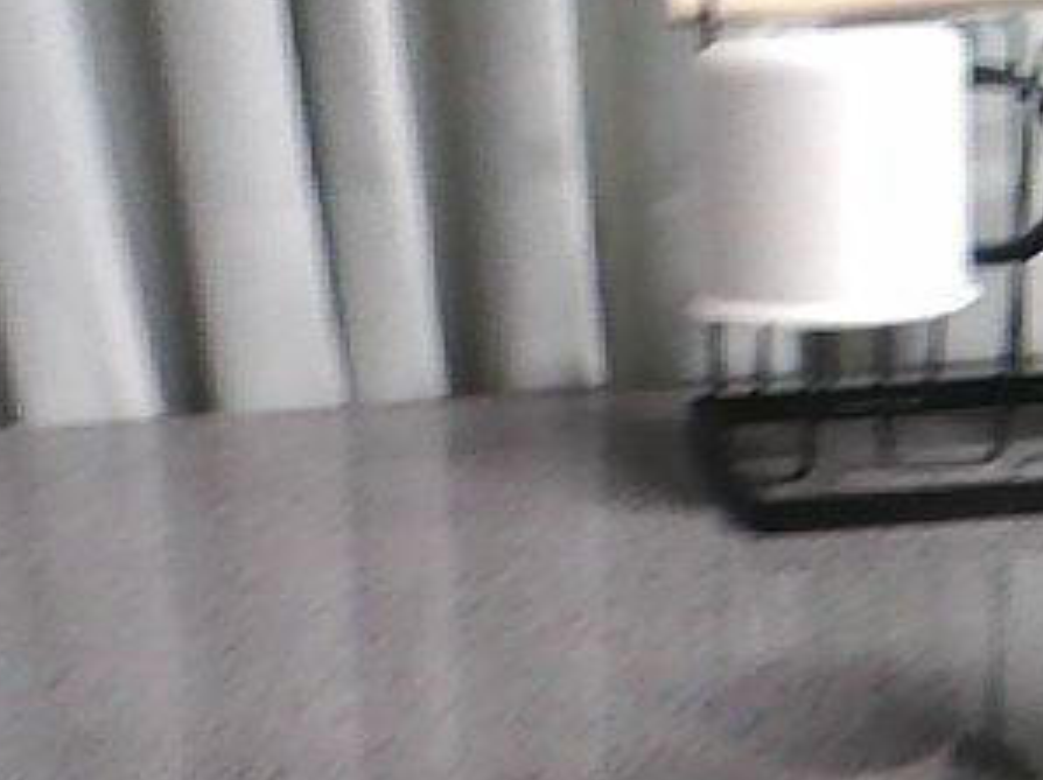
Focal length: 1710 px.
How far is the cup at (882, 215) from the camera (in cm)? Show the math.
Actual size ~ 8.9 cm
Opposite edges: (882, 26), (882, 323)
Size in the image = 323 - 26 = 297 px
Depth = focal length * actual size / size in the image = 1710 * 8.9 / 297 = 51.2 cm
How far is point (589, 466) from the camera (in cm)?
65.6
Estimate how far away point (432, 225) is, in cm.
75.1
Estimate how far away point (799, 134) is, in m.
0.523
